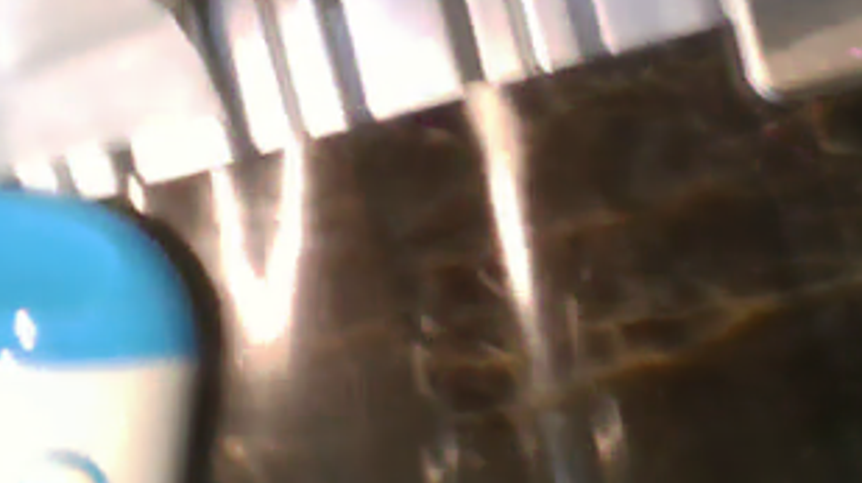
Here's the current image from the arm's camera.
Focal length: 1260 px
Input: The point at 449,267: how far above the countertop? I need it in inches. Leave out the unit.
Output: 0.0
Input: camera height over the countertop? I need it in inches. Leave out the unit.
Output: 15.9
